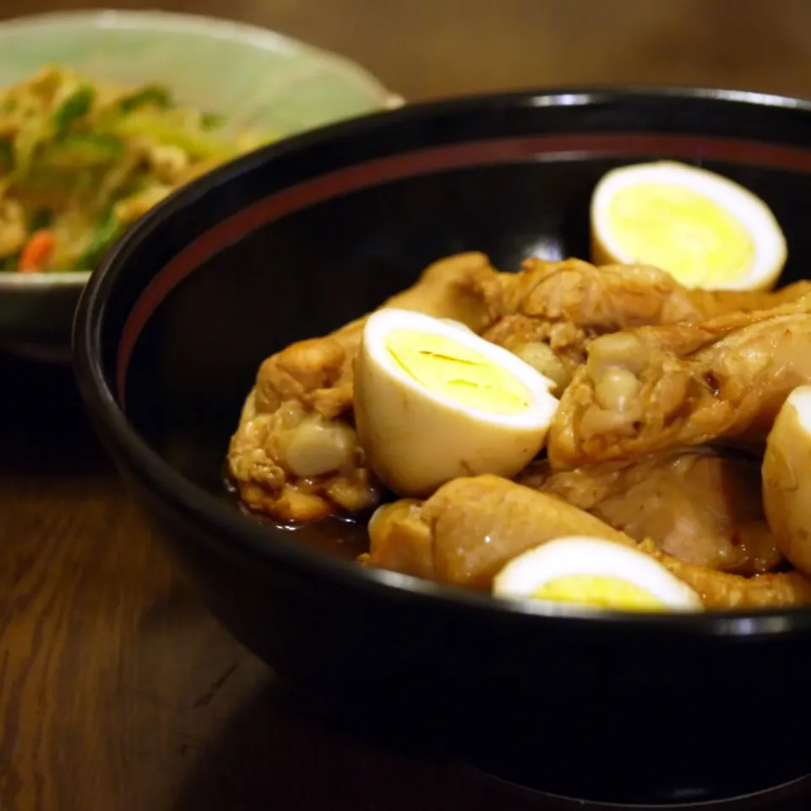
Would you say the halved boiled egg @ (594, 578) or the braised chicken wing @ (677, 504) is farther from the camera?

the braised chicken wing

